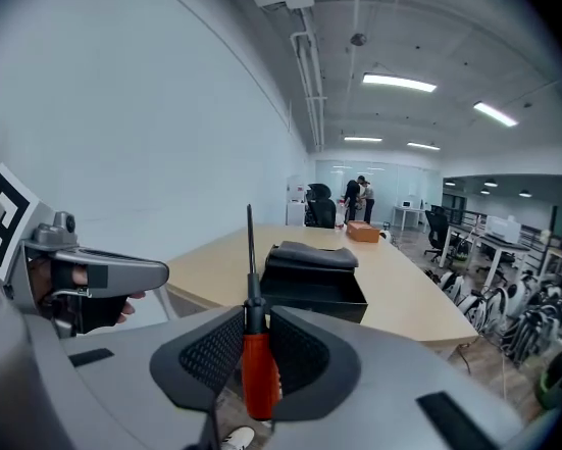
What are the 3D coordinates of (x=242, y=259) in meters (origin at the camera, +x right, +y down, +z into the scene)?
(-0.159, 0.144, 0.612)

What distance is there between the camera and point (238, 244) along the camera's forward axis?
2.637 ft

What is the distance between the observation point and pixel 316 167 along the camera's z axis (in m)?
4.784

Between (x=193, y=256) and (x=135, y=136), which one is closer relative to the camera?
(x=135, y=136)

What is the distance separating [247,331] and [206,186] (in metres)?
0.836

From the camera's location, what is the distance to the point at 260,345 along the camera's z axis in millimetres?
93

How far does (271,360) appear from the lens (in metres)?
0.092

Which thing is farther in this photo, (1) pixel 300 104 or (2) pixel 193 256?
(1) pixel 300 104

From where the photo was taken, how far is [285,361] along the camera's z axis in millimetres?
81

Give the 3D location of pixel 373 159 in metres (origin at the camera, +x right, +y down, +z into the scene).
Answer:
(2.893, -1.999, 4.280)

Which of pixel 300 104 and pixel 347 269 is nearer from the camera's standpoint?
pixel 347 269

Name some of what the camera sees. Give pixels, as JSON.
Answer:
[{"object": "screwdriver", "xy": [261, 373]}]

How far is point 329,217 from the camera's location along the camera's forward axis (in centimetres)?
170.5

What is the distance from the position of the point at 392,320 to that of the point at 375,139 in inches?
213.67

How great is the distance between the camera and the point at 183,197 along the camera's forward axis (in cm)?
62.7

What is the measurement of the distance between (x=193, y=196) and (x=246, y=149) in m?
0.700

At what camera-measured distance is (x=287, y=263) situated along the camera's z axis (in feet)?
1.414

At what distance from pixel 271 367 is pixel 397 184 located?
5622 mm
